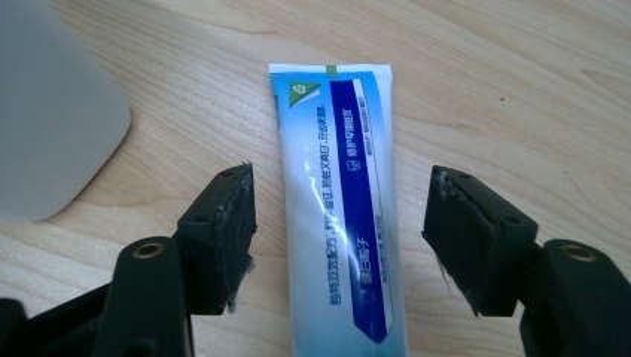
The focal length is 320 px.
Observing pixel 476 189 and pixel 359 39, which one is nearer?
pixel 476 189

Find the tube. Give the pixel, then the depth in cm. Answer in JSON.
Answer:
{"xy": [343, 216], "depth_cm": 11.5}

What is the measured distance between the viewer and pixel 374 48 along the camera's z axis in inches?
6.57

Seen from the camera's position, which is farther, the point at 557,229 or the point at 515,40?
the point at 515,40

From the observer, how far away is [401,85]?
16.2 centimetres

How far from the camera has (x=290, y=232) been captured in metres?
0.118

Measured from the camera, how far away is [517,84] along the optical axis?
0.167 meters

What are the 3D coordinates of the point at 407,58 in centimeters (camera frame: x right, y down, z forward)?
(4.7, -6.2, 16.6)

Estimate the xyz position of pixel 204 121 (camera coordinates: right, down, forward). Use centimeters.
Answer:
(-5.1, -2.6, 15.0)

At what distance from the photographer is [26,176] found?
0.351 ft

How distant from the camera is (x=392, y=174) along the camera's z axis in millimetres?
132

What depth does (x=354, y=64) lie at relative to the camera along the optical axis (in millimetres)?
157

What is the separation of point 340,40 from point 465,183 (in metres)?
0.111

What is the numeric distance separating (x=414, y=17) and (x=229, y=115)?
0.112m

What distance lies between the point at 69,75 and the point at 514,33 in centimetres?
20.6

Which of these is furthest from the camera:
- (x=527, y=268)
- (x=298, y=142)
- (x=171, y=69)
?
(x=171, y=69)

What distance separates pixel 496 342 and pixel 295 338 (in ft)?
0.282

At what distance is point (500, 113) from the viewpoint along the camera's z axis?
16.1cm
